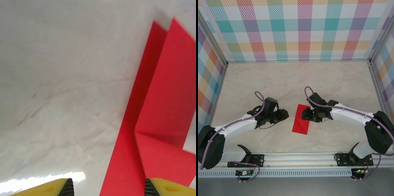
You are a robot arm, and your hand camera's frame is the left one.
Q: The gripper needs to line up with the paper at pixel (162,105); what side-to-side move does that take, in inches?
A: right: 2
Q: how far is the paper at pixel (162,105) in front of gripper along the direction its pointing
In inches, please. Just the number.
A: 4
